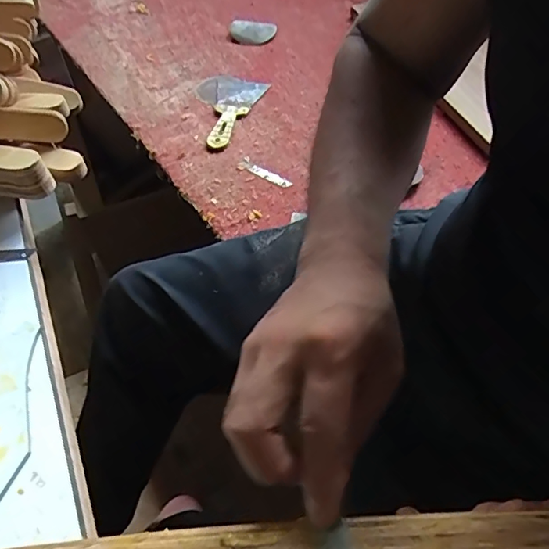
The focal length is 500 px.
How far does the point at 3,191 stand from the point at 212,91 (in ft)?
1.470

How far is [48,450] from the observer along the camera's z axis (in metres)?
0.453

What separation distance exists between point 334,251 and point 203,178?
0.510 meters

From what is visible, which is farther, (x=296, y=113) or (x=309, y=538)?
(x=296, y=113)

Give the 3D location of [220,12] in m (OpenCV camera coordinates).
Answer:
(-0.122, -0.590, 1.117)

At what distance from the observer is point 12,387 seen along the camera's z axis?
0.486m

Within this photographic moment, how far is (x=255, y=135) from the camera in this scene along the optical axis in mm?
831

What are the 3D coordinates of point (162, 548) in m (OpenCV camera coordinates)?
(-0.054, 0.133, 0.241)

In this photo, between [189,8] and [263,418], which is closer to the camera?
[263,418]

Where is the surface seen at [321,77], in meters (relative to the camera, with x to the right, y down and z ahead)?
(0.088, -0.370, 0.934)

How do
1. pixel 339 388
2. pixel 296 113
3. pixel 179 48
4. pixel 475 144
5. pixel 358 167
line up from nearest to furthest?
1. pixel 339 388
2. pixel 358 167
3. pixel 475 144
4. pixel 296 113
5. pixel 179 48

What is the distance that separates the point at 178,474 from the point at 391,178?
103.7cm

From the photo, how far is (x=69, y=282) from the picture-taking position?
1586mm

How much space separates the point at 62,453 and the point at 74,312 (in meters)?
1.220

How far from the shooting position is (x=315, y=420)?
0.747ft

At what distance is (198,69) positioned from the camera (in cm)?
96.4

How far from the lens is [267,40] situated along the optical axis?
103.7 centimetres

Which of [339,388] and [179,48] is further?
[179,48]

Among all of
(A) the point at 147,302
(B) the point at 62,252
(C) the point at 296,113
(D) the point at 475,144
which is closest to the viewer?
(A) the point at 147,302

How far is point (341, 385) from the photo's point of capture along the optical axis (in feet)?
0.755

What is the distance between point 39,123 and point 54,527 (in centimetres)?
49.9

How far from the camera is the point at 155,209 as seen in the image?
106.6 centimetres

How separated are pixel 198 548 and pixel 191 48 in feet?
3.244
